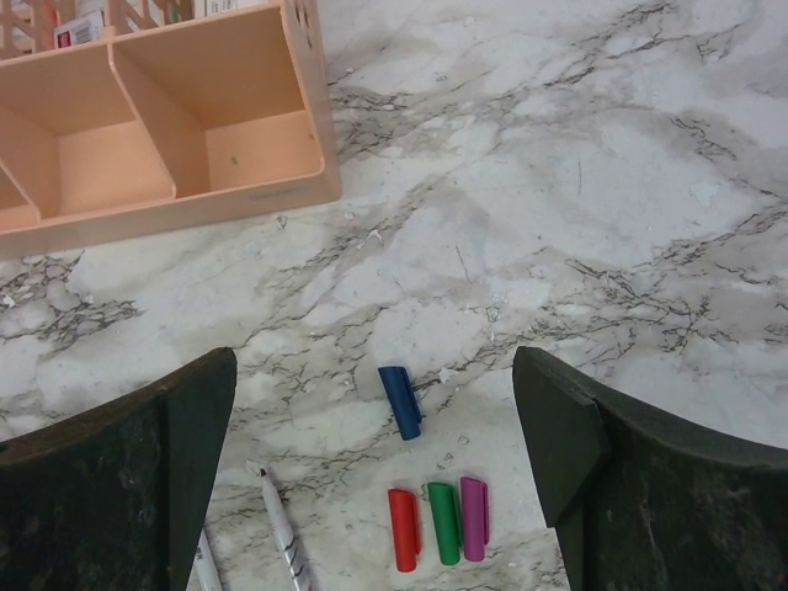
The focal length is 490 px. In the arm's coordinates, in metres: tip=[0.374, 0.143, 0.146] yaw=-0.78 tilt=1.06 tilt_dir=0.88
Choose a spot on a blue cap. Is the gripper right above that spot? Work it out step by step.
Blue cap: pixel (395, 378)
Going straight down, the gripper lands at: (412, 369)
Error right in the image ≈ -0.009 m
Error up in the image ≈ -0.006 m
Image right, in the arm's axes = (cos(yaw), sin(yaw)) = (cos(-0.78), sin(-0.78)) = (0.711, -0.703)
Image up, in the arm's axes = (-sin(yaw), cos(yaw)) = (0.703, 0.711)
Move = error right × image right + error up × image up = -0.009 × (0.711, -0.703) + (-0.006) × (0.703, 0.711) = (-0.011, 0.002) m
New position = tip + move = (0.374, 0.143) + (-0.011, 0.002) = (0.363, 0.145) m
Distance to move = √((-0.011)² + 0.002²) = 0.011 m
Lined up (within 0.02 m)? 0.011 < 0.02, so yes
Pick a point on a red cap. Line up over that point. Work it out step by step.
Red cap: pixel (403, 505)
Going straight down, the gripper lands at: (412, 369)
Error right in the image ≈ -0.005 m
Error up in the image ≈ -0.073 m
Image right, in the arm's axes = (cos(yaw), sin(yaw)) = (cos(-0.78), sin(-0.78)) = (0.711, -0.703)
Image up, in the arm's axes = (-sin(yaw), cos(yaw)) = (0.703, 0.711)
Move = error right × image right + error up × image up = -0.005 × (0.711, -0.703) + (-0.073) × (0.703, 0.711) = (-0.055, -0.048) m
New position = tip + move = (0.374, 0.143) + (-0.055, -0.048) = (0.319, 0.095) m
Distance to move = √((-0.055)² + (-0.048)²) = 0.073 m
Lined up before moving (within 0.02 m)? 0.073 ≥ 0.02, so no
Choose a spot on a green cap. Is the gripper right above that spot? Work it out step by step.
Green cap: pixel (445, 499)
Going straight down, the gripper lands at: (412, 369)
Error right in the image ≈ 0.017 m
Error up in the image ≈ -0.069 m
Image right, in the arm's axes = (cos(yaw), sin(yaw)) = (cos(-0.78), sin(-0.78)) = (0.711, -0.703)
Image up, in the arm's axes = (-sin(yaw), cos(yaw)) = (0.703, 0.711)
Move = error right × image right + error up × image up = 0.017 × (0.711, -0.703) + (-0.069) × (0.703, 0.711) = (-0.036, -0.061) m
New position = tip + move = (0.374, 0.143) + (-0.036, -0.061) = (0.338, 0.082) m
Distance to move = √((-0.036)² + (-0.061)²) = 0.071 m
Lined up (within 0.02 m)? 0.071 ≥ 0.02, so no
